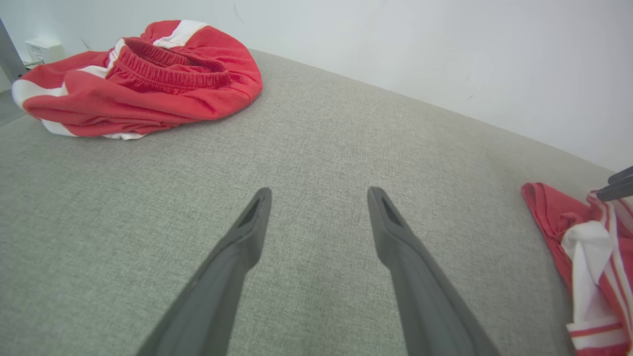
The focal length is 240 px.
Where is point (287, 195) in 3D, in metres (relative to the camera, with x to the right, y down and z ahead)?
(-0.023, 0.006, 0.189)

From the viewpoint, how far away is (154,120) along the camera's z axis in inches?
7.56

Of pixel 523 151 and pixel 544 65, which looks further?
pixel 544 65

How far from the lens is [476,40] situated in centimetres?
49.1

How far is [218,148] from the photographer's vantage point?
20.6cm

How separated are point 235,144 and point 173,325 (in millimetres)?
178

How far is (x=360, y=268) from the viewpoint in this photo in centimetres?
16.3

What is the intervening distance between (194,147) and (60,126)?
10.2 centimetres

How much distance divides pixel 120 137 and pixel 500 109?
730mm

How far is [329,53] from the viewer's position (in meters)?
0.557

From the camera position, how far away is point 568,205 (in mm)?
225

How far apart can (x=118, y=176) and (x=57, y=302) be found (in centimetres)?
8.8

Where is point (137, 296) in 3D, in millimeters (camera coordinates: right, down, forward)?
(-101, 62, 131)

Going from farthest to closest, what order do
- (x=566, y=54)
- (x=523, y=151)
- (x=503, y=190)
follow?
(x=566, y=54) > (x=523, y=151) > (x=503, y=190)

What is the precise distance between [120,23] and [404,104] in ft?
2.425

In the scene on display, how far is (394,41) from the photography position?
20.45 inches

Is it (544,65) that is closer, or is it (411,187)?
(411,187)

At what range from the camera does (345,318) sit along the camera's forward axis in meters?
0.144

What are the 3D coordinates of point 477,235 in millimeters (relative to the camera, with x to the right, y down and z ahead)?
(135, 40, 198)

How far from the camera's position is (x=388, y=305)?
0.498 feet

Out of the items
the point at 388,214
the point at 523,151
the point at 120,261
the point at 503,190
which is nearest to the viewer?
the point at 388,214

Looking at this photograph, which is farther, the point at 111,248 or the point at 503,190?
the point at 503,190

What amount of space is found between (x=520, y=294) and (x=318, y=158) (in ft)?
0.625
